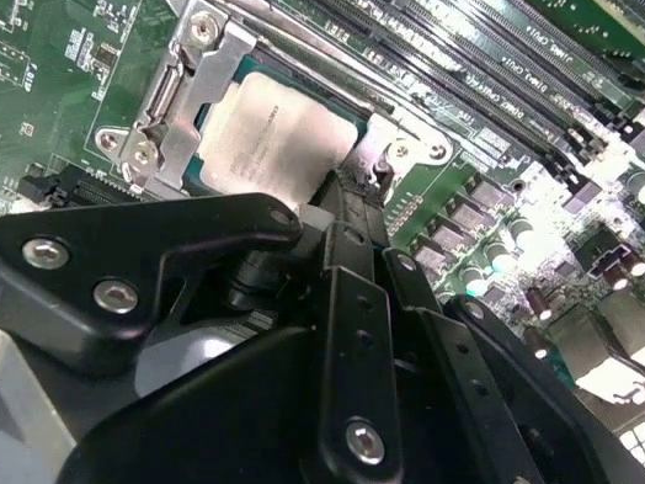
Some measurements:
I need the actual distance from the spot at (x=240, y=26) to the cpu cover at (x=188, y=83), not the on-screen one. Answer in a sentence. From the spot at (x=240, y=26) to the cpu cover at (x=188, y=83) it is 0.023 m.
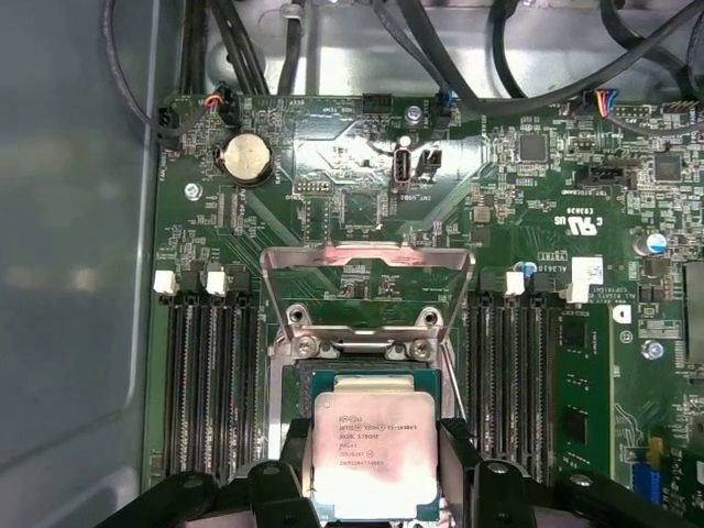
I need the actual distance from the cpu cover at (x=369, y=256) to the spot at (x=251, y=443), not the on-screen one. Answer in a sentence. From the cpu cover at (x=369, y=256) to the spot at (x=251, y=443) it is 0.091 m.
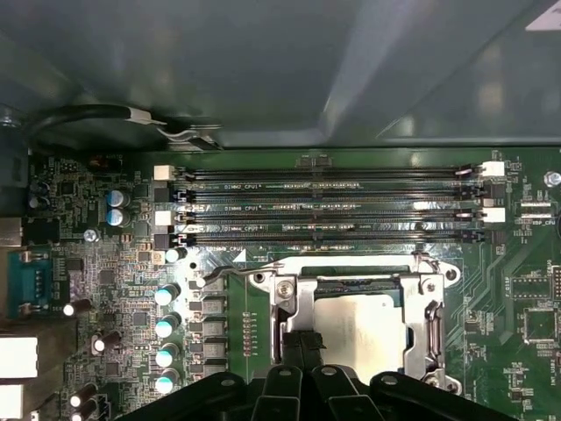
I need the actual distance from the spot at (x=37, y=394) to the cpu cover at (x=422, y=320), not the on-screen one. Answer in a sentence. From the spot at (x=37, y=394) to the cpu cover at (x=422, y=320) it is 0.177 m.
